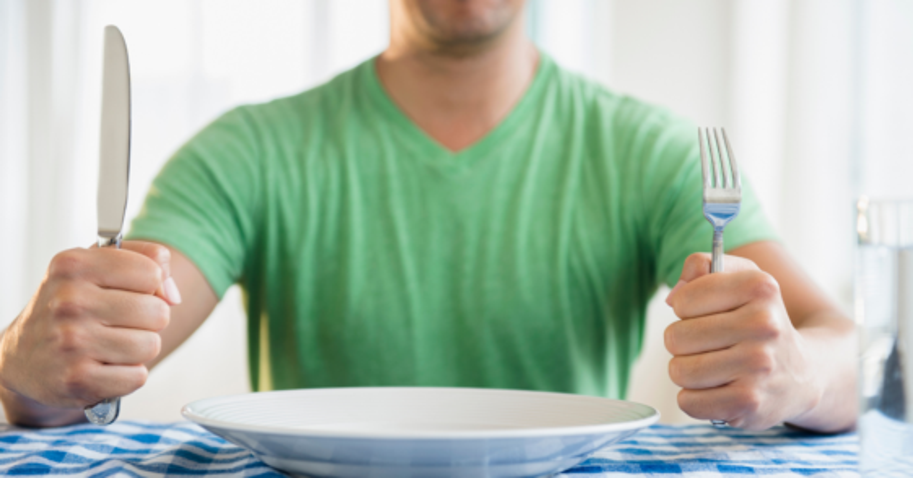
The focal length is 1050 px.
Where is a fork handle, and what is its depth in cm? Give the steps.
Position in the image: (715, 270)
Opposite edges: (716, 228), (718, 426)
Apparent size = sqrt((718 - 716)^2 + (426 - 228)^2) = 198 px
True size ≈ 11.8 cm
Distance = focal length * true size / apparent size = 1050 * 11.8 / 198 = 62.6 cm
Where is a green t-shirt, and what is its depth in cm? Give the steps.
Position in the image: (443, 236)
Opposite edges: (131, 236), (770, 236)
Apparent size = 770 - 131 = 639 px
True size ≈ 61.2 cm
Distance = focal length * true size / apparent size = 1050 * 61.2 / 639 = 100.6 cm
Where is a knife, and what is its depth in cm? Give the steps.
Position in the image: (111, 168)
Opposite edges: (104, 421), (114, 28)
Apparent size = sqrt((114 - 104)^2 + (421 - 28)^2) = 393 px
True size ≈ 23.7 cm
Distance = focal length * true size / apparent size = 1050 * 23.7 / 393 = 63.3 cm
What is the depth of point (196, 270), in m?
0.914
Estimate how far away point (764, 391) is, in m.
0.613
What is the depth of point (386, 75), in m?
1.097
